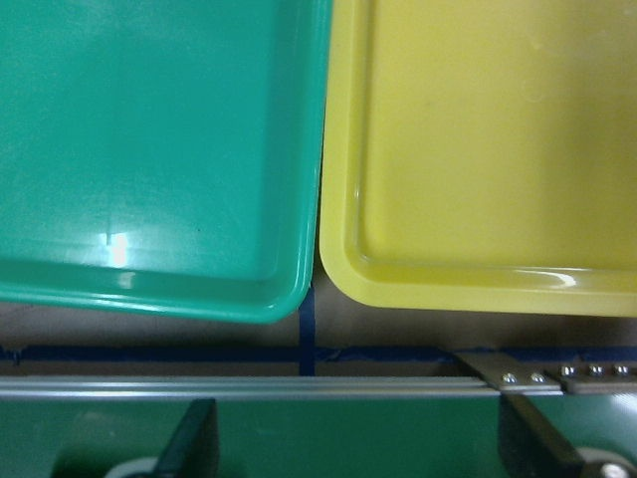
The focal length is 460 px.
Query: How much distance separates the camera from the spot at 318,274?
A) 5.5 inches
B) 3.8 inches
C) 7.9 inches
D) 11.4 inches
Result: D
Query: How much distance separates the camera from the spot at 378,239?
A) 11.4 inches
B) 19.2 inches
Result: A
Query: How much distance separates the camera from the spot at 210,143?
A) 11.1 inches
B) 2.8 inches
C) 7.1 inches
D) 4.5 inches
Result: A
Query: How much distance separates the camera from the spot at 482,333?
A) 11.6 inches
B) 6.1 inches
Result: A
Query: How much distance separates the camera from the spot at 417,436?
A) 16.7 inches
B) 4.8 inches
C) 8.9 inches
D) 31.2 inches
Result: C
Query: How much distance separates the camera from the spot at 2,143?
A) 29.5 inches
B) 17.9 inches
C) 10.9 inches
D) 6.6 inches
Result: C
